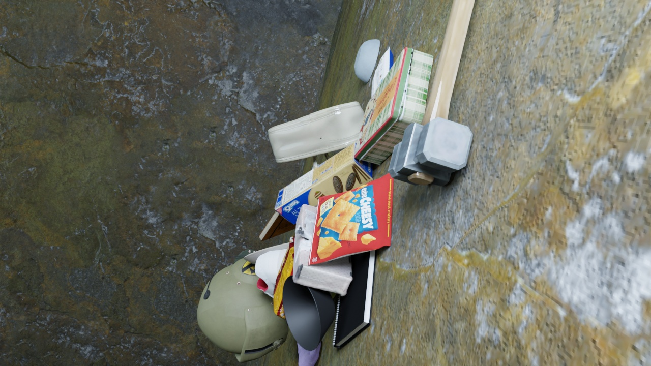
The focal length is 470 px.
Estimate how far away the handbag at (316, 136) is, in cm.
100.9
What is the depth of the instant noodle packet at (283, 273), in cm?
86.0
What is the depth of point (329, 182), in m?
0.855
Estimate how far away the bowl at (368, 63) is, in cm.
114.6
